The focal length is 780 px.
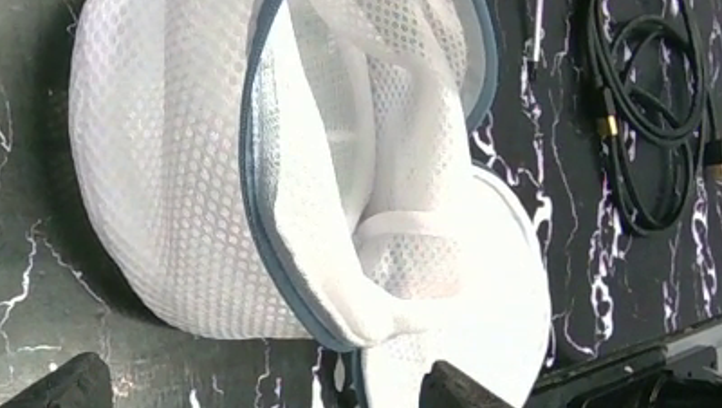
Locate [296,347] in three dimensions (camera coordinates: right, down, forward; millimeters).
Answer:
(-29, 64, 344)

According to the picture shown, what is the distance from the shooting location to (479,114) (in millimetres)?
335

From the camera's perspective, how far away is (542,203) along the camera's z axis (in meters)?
0.489

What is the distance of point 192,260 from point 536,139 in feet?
0.971

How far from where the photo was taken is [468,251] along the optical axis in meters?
0.326

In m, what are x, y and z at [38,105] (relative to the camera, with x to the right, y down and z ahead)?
(-0.114, -0.035, 0.269)

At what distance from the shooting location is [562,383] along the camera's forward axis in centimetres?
49.7

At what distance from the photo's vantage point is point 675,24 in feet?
2.020

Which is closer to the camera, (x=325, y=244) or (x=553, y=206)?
(x=325, y=244)

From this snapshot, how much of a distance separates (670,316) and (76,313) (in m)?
0.469

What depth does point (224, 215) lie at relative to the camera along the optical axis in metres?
0.231

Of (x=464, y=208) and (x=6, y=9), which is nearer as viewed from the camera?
(x=6, y=9)

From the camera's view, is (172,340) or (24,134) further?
(172,340)

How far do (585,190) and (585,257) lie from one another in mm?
43

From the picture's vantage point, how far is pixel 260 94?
0.202 meters

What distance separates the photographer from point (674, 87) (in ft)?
2.015

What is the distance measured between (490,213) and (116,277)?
8.43 inches

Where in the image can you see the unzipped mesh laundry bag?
(192,145)
